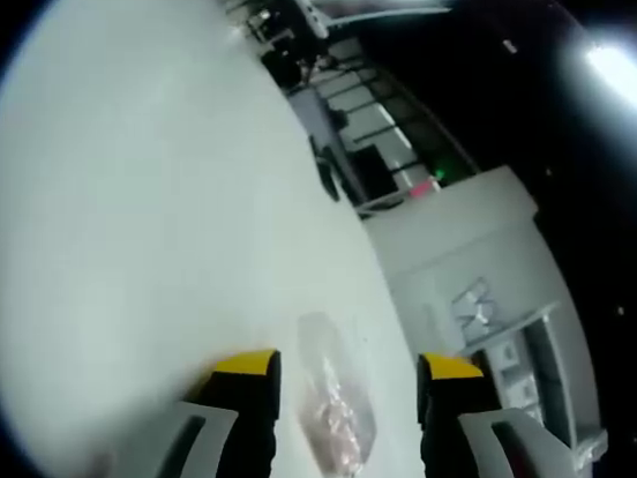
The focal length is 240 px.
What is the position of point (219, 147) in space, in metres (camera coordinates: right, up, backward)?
(-0.078, 0.071, -0.171)

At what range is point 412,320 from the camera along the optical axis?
228.2 centimetres

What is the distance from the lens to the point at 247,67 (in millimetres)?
310

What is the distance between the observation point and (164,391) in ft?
0.206

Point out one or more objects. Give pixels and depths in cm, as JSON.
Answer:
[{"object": "table", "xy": [143, 186], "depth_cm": 9.2}]

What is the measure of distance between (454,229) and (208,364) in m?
2.729

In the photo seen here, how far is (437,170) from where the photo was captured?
10.434 ft

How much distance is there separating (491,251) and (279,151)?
105.21 inches

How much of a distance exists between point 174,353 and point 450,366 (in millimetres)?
115

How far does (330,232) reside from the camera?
0.395 metres

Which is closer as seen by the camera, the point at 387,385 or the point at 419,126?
the point at 387,385

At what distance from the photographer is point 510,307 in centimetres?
188.2

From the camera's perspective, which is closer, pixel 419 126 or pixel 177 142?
pixel 177 142

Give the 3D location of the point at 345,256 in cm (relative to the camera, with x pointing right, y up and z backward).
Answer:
(4.7, -3.1, -42.3)

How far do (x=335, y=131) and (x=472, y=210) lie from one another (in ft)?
5.666

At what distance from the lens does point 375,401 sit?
25.4 centimetres

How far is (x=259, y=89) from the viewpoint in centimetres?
32.3
